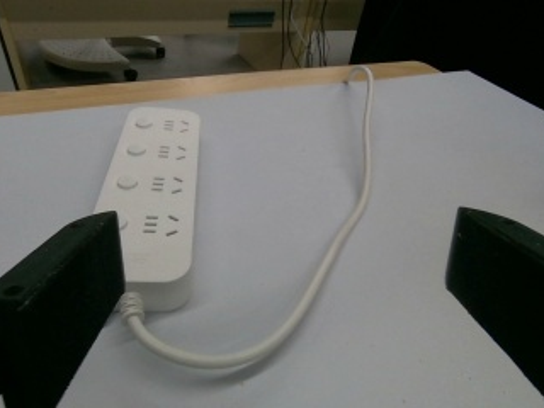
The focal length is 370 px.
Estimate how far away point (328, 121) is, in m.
0.449
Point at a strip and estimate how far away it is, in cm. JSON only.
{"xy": [153, 191], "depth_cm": 27.1}
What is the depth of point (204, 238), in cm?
28.5
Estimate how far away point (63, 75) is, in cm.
171.6
